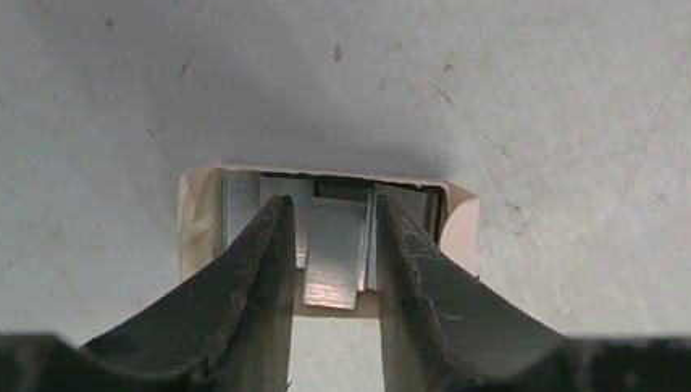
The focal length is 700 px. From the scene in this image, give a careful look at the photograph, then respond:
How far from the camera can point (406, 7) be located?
15.2cm

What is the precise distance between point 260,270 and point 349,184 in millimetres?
59

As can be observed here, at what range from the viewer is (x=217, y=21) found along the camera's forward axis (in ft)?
0.509

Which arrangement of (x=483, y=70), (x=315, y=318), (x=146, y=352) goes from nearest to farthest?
(x=146, y=352) < (x=483, y=70) < (x=315, y=318)

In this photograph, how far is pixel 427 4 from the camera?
0.152 m

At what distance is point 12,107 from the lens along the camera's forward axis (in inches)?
6.47

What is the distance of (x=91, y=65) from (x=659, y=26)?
13.0cm

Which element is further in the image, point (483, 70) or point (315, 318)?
point (315, 318)

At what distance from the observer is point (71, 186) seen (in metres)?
0.170

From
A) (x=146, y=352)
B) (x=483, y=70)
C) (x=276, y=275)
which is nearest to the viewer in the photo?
(x=146, y=352)

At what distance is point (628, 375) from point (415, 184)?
0.410 ft

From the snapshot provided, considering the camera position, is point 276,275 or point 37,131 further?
point 37,131

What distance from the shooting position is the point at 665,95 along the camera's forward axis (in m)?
0.156

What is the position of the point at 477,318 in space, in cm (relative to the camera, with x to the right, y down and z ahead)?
(1.6, 1.5, 8.5)

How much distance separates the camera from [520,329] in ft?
0.265

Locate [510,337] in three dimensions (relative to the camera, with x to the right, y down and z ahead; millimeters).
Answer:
(18, 15, 78)

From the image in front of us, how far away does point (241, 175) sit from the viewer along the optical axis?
161 millimetres

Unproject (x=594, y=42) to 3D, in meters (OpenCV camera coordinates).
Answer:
(0.056, -0.034, 0.153)

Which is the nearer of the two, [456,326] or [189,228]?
[456,326]

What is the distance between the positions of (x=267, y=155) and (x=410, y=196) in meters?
0.036

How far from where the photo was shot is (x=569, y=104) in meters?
0.157

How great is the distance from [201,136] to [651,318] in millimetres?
119

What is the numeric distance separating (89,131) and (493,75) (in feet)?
0.316
